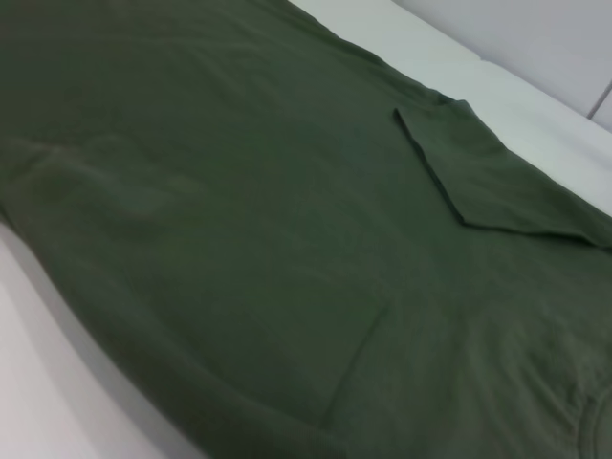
Operator: Locate the shirt with one point. Don't guess: give none if it isn't shown.
Robot: x=240, y=220
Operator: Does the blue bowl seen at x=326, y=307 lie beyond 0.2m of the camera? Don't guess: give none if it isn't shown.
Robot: none
Operator: What is the distance between the camera and pixel x=282, y=246?
Robot: 0.326m
